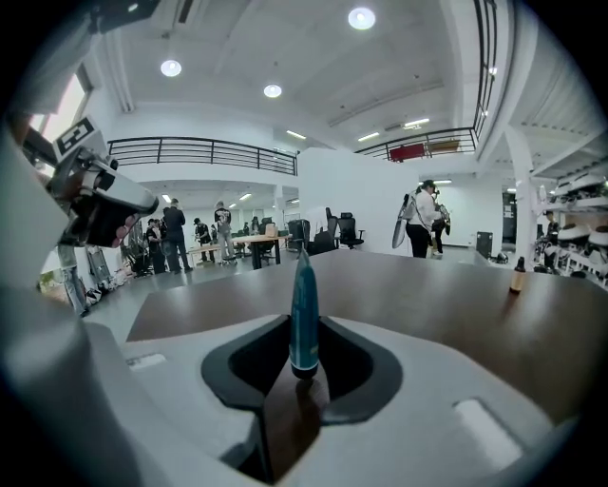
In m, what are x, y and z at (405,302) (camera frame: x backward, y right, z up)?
(-0.217, 0.177, -0.101)

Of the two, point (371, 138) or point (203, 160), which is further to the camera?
point (371, 138)

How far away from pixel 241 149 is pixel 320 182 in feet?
8.963

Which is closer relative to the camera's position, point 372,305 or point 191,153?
point 372,305

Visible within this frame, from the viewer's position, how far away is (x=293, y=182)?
5.006 m

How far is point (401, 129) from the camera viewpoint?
5.086 m

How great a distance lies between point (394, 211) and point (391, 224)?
0.974ft

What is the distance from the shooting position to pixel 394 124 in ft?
16.213

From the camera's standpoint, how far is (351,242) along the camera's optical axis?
3418mm

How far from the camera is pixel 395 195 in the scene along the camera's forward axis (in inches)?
114.34

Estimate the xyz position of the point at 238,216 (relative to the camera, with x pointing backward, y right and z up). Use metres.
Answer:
(-6.644, -3.323, 1.488)

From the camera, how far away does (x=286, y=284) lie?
0.336 meters

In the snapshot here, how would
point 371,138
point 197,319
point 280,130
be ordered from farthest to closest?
1. point 371,138
2. point 280,130
3. point 197,319

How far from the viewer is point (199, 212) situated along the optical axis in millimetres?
5536

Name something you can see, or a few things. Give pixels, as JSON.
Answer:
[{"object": "slim teal bottle", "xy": [305, 294]}]

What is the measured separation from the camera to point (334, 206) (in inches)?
160.06

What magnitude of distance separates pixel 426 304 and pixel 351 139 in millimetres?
9413

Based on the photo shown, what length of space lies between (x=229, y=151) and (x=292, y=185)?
7.809 ft
